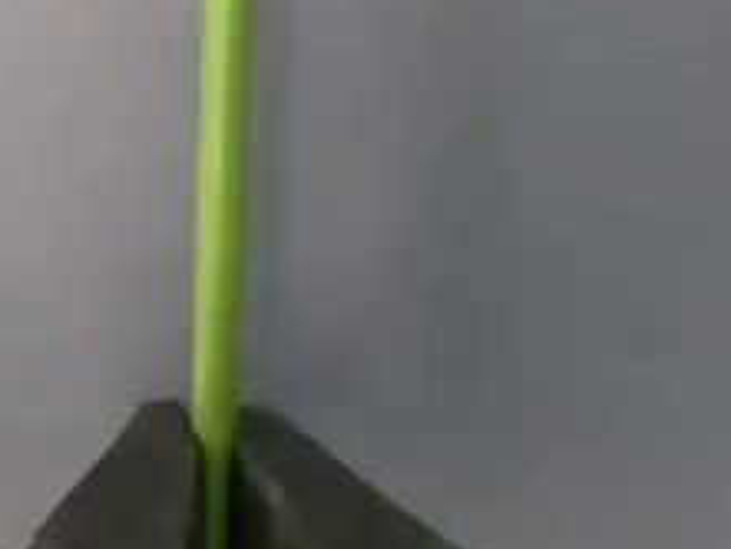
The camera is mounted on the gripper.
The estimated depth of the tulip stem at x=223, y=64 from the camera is 10.0 cm.
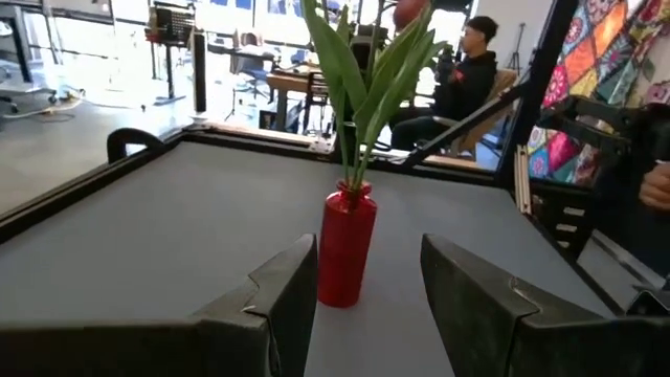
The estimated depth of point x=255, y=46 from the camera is 398.3 cm.
